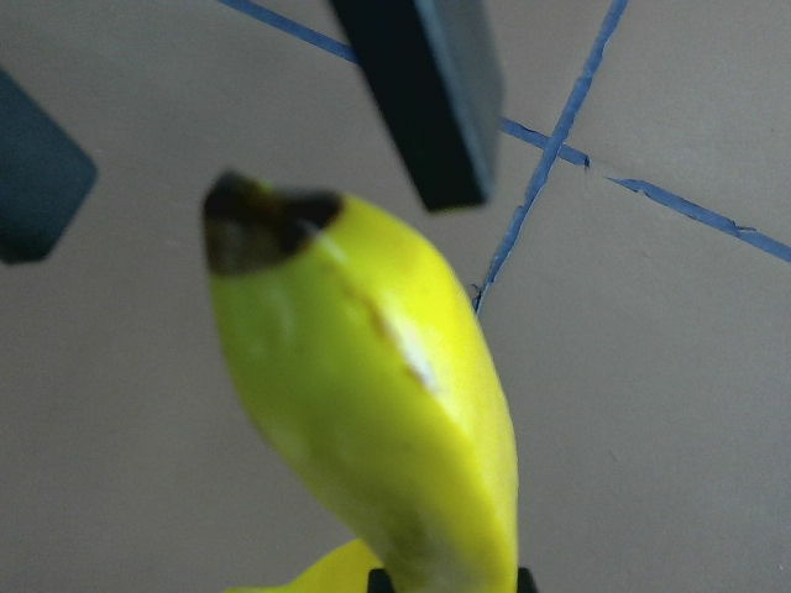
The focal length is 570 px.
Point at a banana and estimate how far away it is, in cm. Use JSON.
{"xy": [359, 357], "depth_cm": 9.9}
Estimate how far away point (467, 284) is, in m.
0.35
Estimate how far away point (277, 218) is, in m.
0.10
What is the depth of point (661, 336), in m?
0.34
